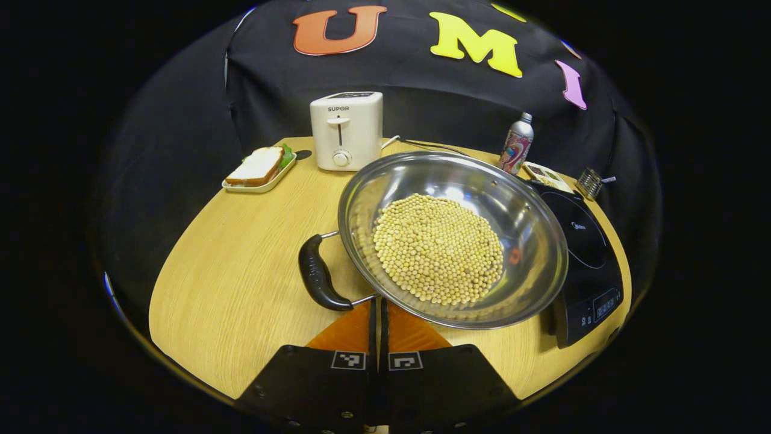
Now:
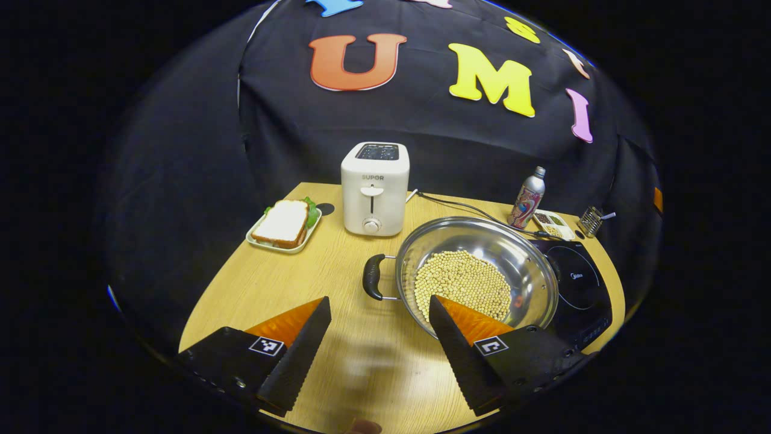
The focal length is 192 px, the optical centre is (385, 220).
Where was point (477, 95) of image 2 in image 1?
[459, 54]
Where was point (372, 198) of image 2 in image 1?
[339, 128]
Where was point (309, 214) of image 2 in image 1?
[283, 157]
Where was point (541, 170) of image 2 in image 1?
[528, 115]
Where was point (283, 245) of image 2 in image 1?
[253, 184]
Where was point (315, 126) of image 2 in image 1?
[297, 87]
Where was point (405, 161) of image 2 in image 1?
[374, 97]
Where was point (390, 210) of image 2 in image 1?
[359, 142]
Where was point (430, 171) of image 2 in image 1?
[413, 121]
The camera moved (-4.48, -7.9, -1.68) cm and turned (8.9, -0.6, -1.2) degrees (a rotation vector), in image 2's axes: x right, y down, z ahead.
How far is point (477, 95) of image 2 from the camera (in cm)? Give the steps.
Same point in image 1: (459, 54)
Lens distortion: too large to triangulate
Estimated depth ≈ 44.1 cm
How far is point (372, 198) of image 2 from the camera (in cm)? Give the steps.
Same point in image 1: (339, 128)
Lens distortion: too large to triangulate
Estimated depth ≈ 30.2 cm
